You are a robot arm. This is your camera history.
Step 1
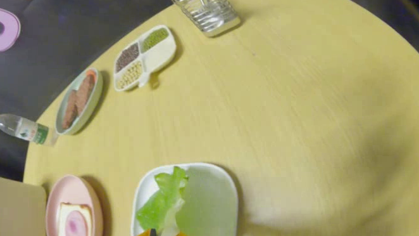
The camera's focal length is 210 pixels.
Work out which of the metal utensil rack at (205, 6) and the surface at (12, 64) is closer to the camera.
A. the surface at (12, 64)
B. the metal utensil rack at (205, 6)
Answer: B. the metal utensil rack at (205, 6)
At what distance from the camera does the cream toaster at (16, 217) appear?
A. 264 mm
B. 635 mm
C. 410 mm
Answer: A. 264 mm
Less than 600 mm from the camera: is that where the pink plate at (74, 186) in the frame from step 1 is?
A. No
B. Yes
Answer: B. Yes
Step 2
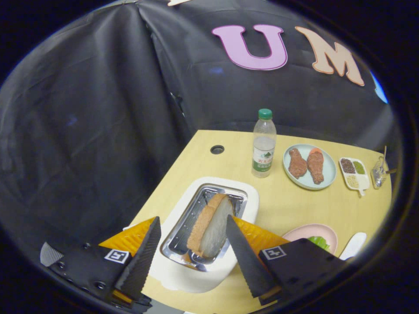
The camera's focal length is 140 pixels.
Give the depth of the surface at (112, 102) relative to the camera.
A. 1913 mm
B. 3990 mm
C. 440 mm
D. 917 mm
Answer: C. 440 mm
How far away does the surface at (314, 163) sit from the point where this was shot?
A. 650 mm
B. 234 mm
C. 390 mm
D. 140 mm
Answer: C. 390 mm
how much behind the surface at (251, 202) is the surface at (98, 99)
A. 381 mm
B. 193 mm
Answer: B. 193 mm
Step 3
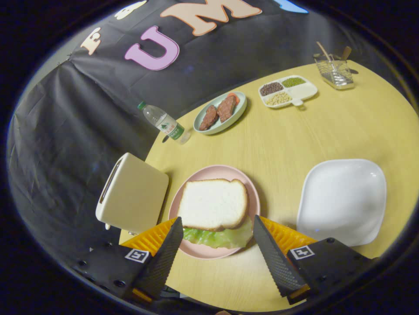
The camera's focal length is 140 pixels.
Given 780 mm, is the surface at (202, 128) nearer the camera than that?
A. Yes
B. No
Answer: A. Yes
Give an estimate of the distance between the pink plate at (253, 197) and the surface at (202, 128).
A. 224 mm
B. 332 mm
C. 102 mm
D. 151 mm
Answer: B. 332 mm
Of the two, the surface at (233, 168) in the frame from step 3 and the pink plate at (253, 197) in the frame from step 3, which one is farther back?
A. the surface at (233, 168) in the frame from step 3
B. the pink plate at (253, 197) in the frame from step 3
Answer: A. the surface at (233, 168) in the frame from step 3
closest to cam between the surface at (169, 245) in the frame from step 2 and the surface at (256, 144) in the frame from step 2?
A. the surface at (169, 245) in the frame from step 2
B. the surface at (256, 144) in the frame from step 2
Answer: A. the surface at (169, 245) in the frame from step 2
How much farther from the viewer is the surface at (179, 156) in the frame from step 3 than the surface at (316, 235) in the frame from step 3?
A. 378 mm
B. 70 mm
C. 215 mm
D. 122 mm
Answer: A. 378 mm
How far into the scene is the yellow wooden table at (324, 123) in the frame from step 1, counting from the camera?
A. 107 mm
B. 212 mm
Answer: B. 212 mm
